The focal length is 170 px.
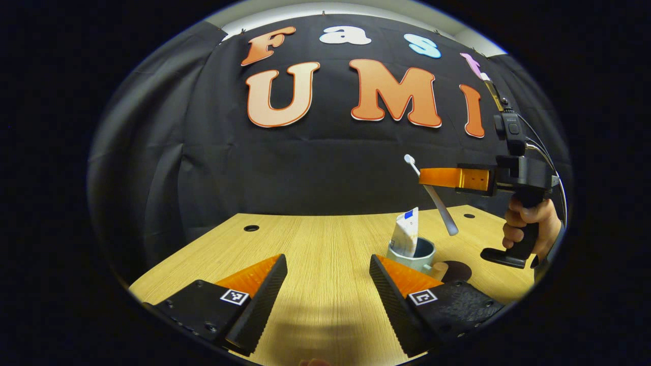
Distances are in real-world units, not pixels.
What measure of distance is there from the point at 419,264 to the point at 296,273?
24.8 centimetres

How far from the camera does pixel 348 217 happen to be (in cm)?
62.1

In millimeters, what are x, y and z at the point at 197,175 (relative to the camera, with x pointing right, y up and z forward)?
(-564, 59, 552)

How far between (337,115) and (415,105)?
0.332 meters

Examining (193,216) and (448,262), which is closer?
(448,262)

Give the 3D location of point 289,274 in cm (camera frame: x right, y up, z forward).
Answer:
(-7.7, -21.5, 30.0)

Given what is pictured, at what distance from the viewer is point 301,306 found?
210 millimetres

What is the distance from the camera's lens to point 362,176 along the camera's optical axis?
1.973 feet

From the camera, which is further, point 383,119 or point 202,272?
point 383,119

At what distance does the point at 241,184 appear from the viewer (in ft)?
2.106

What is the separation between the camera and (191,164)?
0.527 metres

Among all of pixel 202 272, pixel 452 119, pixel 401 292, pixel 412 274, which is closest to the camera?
pixel 401 292

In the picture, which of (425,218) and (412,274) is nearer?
(412,274)

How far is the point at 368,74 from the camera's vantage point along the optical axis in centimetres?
48.9

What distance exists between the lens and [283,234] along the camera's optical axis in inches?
19.26

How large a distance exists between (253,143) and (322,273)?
58.2 centimetres

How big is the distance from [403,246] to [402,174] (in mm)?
450

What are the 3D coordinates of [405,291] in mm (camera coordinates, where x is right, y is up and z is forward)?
(52, -77, 76)

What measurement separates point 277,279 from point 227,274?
0.278 metres

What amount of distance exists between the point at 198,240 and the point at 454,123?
1.130 metres

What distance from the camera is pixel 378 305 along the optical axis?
0.654 ft

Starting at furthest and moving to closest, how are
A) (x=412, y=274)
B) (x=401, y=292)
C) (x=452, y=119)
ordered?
(x=452, y=119)
(x=412, y=274)
(x=401, y=292)

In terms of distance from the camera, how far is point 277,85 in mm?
526
